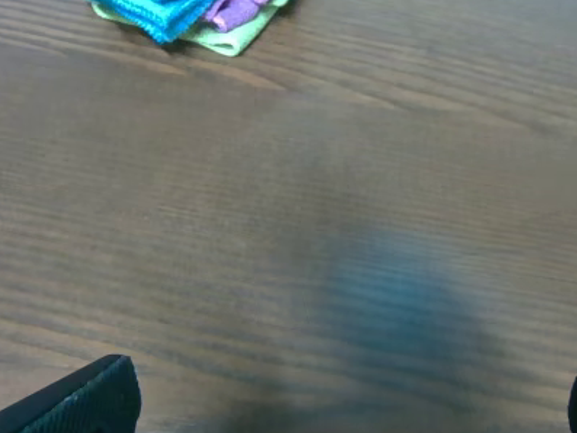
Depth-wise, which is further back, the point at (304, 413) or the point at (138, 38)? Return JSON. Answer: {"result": "point at (138, 38)"}
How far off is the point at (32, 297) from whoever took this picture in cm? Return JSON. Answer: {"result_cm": 21.4}
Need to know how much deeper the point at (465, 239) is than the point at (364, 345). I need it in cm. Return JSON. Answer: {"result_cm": 3.4}
